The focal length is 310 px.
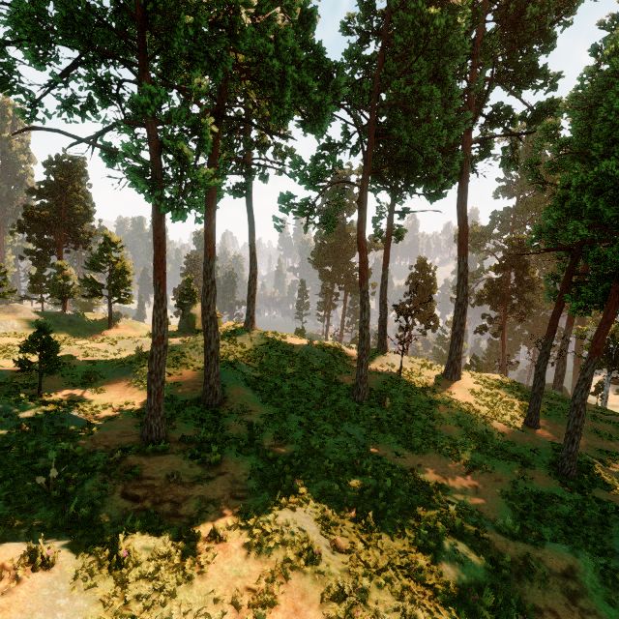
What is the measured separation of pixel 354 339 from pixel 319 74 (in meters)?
55.3

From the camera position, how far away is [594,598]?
8.37m

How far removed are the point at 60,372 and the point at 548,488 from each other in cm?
2635

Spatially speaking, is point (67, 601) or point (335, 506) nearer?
point (67, 601)

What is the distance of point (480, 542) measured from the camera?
934cm

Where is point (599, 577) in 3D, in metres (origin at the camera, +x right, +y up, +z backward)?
(8.31, -7.70, -8.88)

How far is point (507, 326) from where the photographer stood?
7244 centimetres

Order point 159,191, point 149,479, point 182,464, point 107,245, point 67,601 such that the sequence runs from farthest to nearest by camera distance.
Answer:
point 107,245
point 182,464
point 149,479
point 159,191
point 67,601

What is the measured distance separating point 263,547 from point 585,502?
49.3 feet

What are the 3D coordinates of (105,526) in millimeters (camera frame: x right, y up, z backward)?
(-4677, -4988, -7109)

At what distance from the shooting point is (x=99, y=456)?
10.1m

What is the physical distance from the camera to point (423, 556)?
8297 millimetres

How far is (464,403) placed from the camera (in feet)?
73.1

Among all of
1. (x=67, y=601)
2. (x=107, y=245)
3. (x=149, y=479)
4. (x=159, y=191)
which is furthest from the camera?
(x=107, y=245)

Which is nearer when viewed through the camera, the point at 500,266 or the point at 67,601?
the point at 67,601

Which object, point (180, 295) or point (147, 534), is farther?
point (180, 295)

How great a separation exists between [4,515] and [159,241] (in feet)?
27.6

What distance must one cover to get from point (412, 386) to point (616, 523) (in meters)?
11.6

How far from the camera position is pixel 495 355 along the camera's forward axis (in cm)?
7244

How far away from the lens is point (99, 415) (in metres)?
14.2

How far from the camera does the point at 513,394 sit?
85.3ft

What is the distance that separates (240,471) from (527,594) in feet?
28.8

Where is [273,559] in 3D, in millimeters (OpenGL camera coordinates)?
(-831, -5727, -7090)
